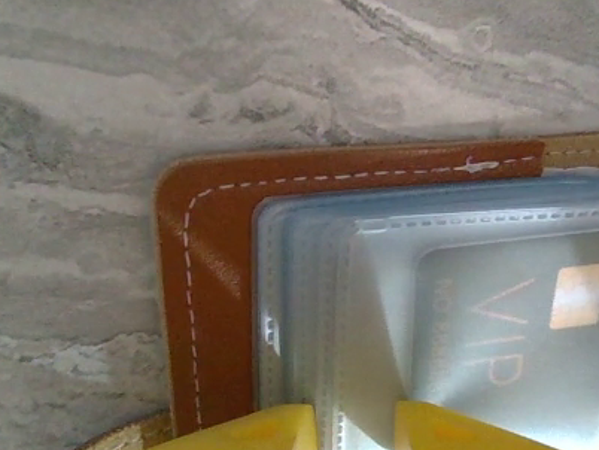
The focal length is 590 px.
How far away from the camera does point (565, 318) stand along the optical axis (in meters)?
0.09

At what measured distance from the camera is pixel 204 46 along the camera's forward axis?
72 mm

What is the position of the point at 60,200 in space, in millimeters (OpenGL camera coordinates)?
(-30, 3, -75)

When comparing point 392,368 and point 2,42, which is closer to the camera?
point 2,42

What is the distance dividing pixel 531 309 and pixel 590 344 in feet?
0.04

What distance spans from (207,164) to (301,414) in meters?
0.04

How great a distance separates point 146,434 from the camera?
0.301ft

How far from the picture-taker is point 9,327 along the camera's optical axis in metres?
0.08

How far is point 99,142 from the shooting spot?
0.07 m

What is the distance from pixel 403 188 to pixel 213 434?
0.04m

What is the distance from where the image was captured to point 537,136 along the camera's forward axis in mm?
89

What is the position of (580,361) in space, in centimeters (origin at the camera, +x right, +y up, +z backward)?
(4.5, -2.2, -9.2)

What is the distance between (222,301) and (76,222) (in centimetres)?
2.2

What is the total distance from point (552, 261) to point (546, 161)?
0.63 inches

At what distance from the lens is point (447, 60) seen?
8.0cm

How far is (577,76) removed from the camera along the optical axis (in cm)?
8.7

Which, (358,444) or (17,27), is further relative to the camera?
(358,444)

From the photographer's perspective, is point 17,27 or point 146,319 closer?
point 17,27

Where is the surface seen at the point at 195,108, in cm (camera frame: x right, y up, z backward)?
(-1.3, 1.5, -7.5)

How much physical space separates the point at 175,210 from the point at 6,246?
2.2 cm

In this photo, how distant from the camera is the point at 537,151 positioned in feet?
0.28
